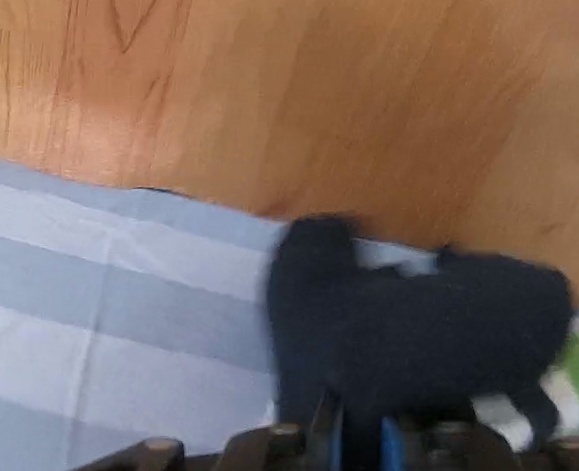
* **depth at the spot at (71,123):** 438 millimetres.
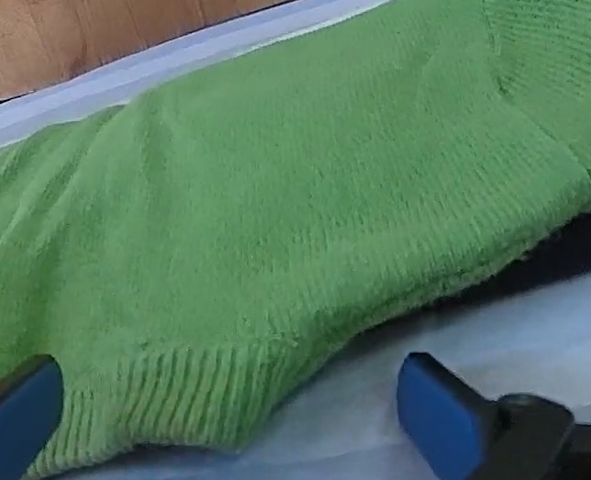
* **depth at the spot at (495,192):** 154 millimetres.
